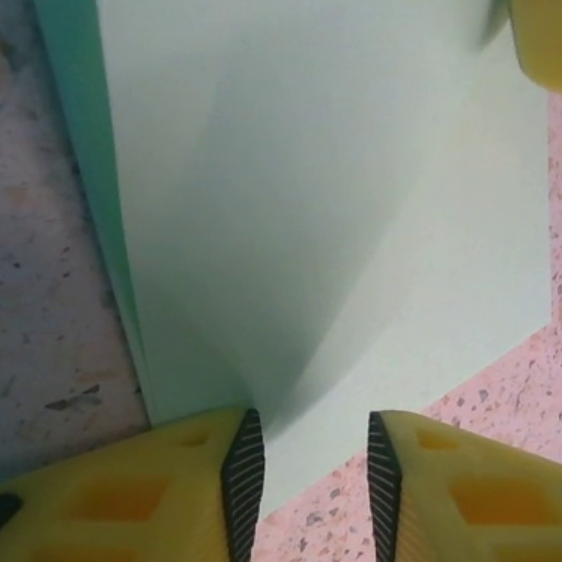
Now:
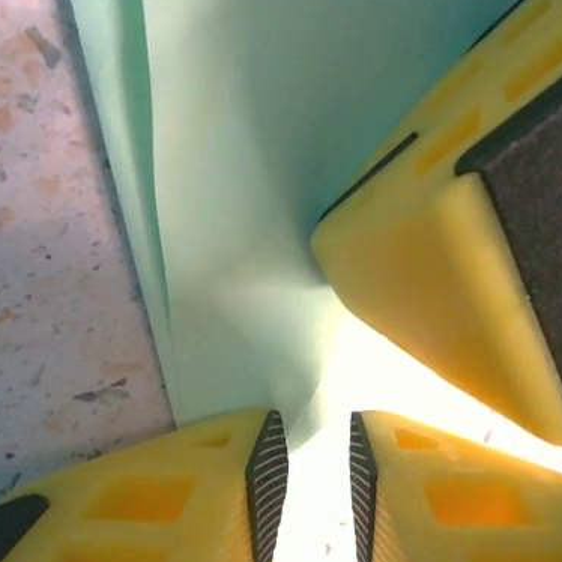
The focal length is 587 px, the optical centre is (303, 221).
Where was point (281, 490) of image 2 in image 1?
[258, 488]
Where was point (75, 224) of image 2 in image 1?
[44, 231]
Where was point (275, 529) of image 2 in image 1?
[253, 527]
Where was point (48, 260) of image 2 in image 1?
[17, 269]
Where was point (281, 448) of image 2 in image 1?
[259, 446]
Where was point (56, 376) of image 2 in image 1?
[27, 386]
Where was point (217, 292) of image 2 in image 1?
[189, 295]
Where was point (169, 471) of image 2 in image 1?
[145, 477]
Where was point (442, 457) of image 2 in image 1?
moved
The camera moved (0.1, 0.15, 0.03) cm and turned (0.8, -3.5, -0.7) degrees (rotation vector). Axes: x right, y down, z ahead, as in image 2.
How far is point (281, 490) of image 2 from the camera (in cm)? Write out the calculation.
Same point in image 1: (258, 488)
Lens distortion: small
With the camera's turn undone = (258, 488) rotated by (-0.8, 3.5, 0.7) degrees = (290, 497)
Parallax in x = 290 - 281 = 9 px, too small to triangulate
Depth ≈ 9.0 cm
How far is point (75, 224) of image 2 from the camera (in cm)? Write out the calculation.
Same point in image 1: (44, 231)
Lens distortion: small
With the camera's turn undone = (44, 231) rotated by (-0.8, 3.5, 0.7) degrees = (86, 236)
Parallax in y = 236 - 224 = 12 px
Pixels from centre = 236 - 221 = 15 px
Depth = (focal length · move down - pixels from centre · move ahead) / parallax = (587 · 0.15 - 15 · 0.03) / 12 = (88.05 - 0.45) / 12 = 87.6 / 12 = 7.3 cm
